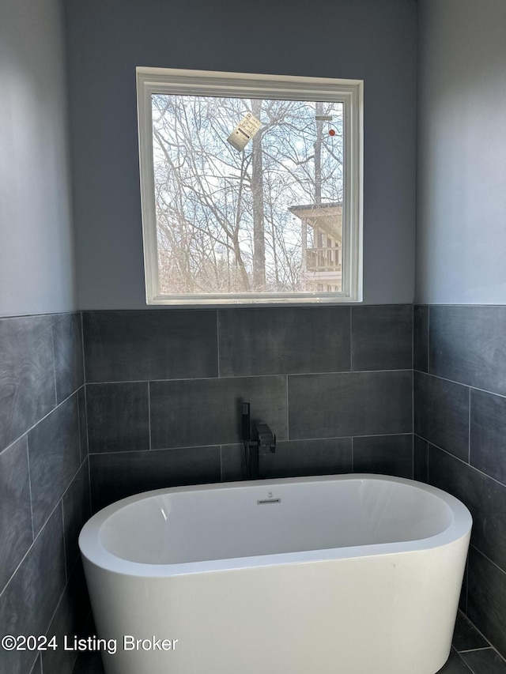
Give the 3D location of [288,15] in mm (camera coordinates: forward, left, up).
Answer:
(2281, -183, 1637)

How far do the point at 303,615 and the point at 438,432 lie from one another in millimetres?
1195

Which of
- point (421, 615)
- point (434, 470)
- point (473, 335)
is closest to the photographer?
point (421, 615)

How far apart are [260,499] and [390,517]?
65 centimetres

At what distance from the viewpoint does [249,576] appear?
4.95ft

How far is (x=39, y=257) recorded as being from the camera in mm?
1678

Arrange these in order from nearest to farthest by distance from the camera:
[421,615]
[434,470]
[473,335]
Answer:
[421,615] → [473,335] → [434,470]

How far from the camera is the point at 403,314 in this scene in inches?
99.6

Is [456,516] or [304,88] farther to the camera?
[304,88]

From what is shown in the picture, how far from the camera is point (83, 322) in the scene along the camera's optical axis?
7.46 feet

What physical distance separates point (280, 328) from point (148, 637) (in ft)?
4.88

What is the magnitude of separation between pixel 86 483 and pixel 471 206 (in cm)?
226

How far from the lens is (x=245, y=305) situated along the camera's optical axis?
239cm

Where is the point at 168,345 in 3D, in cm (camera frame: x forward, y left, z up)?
(234, 44, -5)

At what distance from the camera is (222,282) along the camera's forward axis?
97.1 inches

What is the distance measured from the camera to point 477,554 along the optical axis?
2012 mm

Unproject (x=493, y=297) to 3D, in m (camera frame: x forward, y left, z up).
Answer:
(1.88, -1.01, 0.17)

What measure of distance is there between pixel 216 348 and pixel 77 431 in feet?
2.58

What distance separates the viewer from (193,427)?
2395 mm

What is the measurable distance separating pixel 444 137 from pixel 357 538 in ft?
6.72

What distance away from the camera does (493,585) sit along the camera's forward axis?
6.28 feet

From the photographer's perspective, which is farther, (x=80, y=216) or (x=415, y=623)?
(x=80, y=216)

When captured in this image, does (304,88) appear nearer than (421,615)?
No
